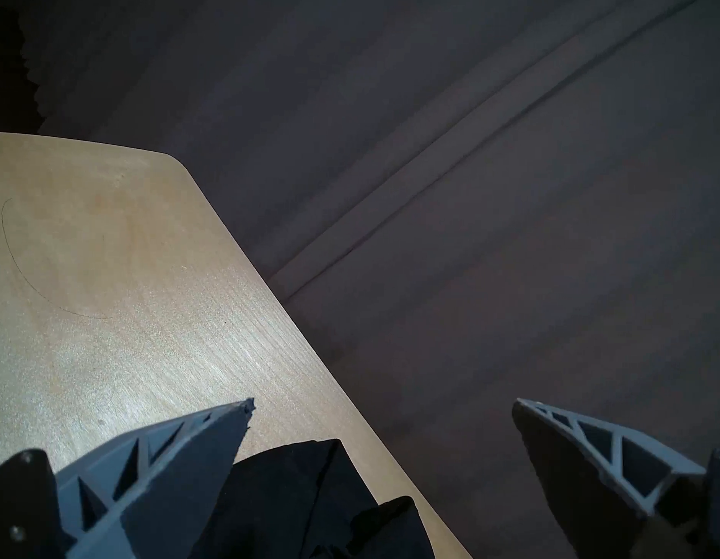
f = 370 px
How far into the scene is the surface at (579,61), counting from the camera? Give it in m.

0.701 meters.

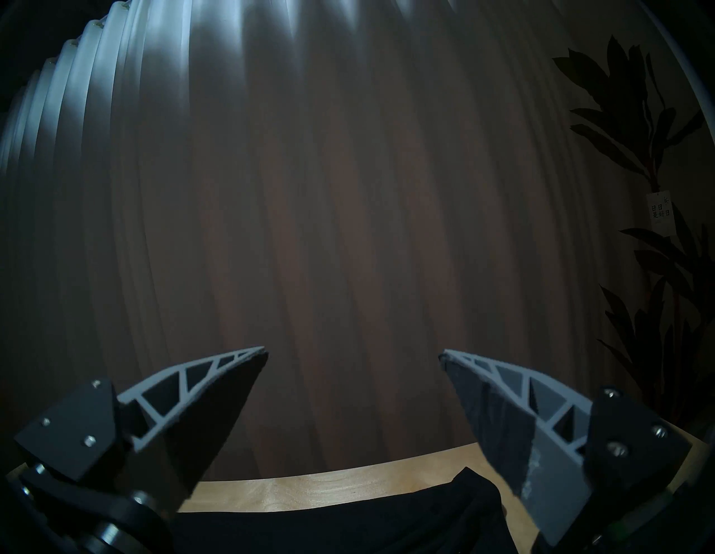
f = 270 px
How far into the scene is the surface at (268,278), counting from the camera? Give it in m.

0.901 meters.

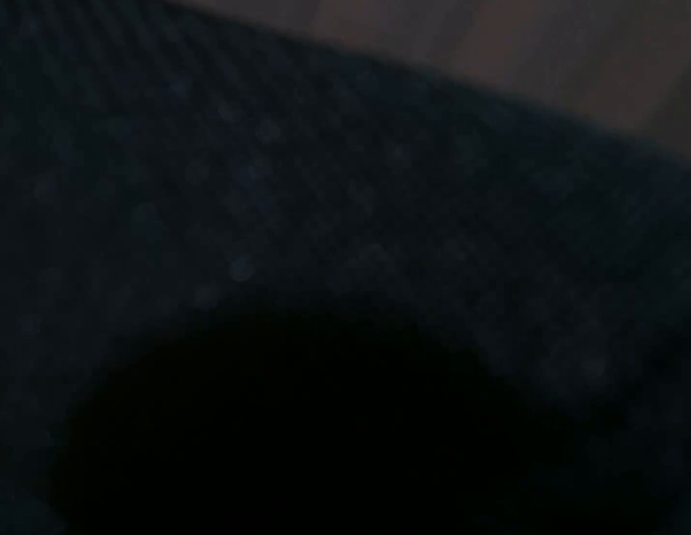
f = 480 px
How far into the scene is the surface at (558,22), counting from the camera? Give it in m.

0.639 meters.

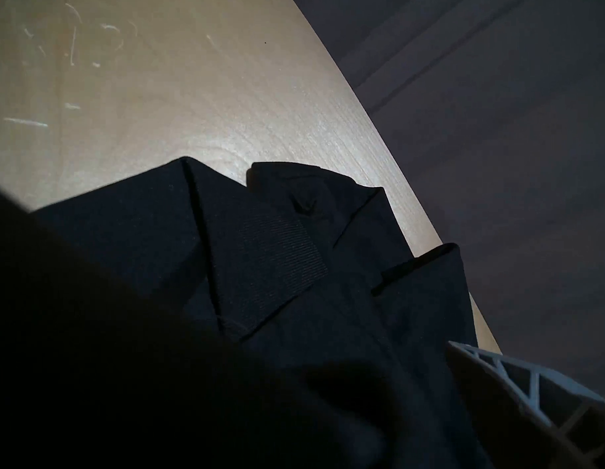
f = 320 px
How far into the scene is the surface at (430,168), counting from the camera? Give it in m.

0.779 meters.

